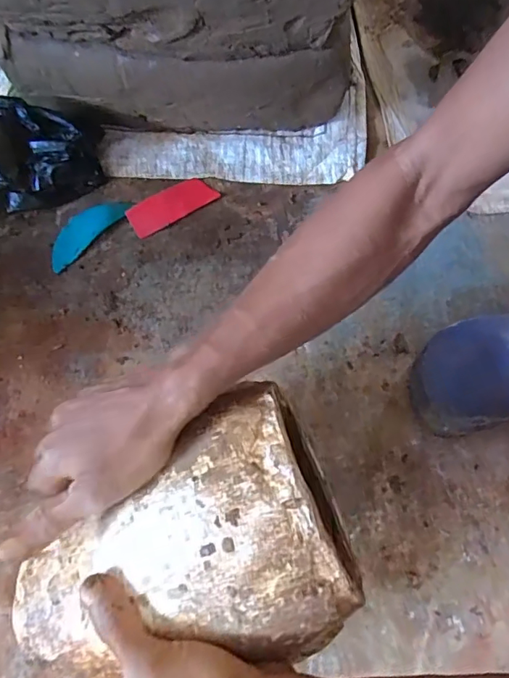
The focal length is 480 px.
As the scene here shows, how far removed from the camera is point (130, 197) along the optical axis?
1.963 feet

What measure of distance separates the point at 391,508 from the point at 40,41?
607 millimetres

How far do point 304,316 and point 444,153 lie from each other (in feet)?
0.474

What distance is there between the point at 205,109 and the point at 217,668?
0.534 meters

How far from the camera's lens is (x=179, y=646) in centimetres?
32.1

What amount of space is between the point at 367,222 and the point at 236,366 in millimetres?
134

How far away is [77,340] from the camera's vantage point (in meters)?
0.548

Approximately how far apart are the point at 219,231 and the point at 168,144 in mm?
144

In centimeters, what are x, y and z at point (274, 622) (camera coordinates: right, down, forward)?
(1.5, 16.5, 32.0)

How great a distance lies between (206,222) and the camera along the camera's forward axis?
23.00 inches

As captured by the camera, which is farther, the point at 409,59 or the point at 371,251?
the point at 409,59

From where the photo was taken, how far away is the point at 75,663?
1.186 feet

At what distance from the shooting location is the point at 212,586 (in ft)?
1.044

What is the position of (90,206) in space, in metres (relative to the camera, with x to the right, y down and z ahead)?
(-0.197, -0.170, 0.596)

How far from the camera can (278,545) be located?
1.020 feet

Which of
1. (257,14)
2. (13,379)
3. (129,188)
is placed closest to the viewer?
(257,14)

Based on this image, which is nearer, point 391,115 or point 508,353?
point 508,353

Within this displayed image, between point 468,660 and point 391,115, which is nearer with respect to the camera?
point 468,660

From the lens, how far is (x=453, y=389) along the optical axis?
0.465 meters

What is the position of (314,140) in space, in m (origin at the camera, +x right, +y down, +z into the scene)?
(0.082, -0.271, 0.607)

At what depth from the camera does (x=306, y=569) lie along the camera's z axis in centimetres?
31.7

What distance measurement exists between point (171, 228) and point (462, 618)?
49.4 centimetres

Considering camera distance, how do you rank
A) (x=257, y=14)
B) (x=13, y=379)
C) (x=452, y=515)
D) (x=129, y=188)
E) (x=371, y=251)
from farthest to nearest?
(x=129, y=188) → (x=13, y=379) → (x=452, y=515) → (x=257, y=14) → (x=371, y=251)
